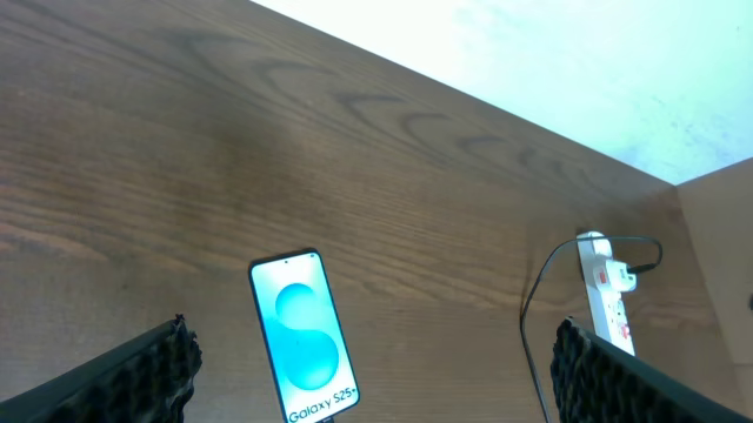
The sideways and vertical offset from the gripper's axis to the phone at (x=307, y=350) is 6.9 centimetres left and 20.9 centimetres down.
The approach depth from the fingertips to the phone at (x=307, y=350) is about 19.9 centimetres.
